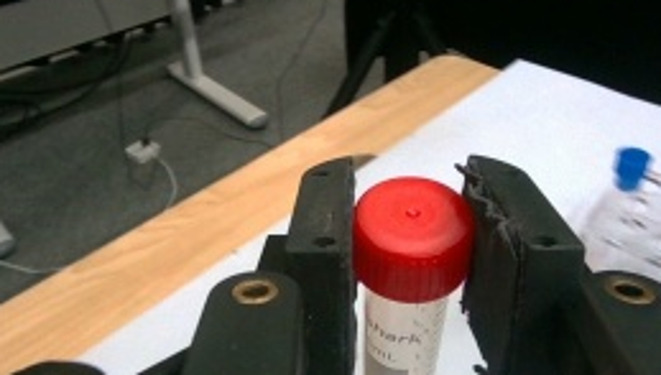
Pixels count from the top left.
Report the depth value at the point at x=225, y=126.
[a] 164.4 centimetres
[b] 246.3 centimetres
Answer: [a] 164.4 centimetres
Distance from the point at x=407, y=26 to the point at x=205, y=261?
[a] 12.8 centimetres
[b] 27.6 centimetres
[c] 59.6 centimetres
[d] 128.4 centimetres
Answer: [d] 128.4 centimetres
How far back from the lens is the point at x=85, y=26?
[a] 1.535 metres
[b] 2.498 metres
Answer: [a] 1.535 metres
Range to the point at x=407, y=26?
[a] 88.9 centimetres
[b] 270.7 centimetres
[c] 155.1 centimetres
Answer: [c] 155.1 centimetres
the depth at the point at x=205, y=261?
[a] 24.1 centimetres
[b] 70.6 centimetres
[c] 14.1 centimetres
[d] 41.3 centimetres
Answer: [d] 41.3 centimetres
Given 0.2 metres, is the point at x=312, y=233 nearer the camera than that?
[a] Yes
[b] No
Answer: [a] Yes
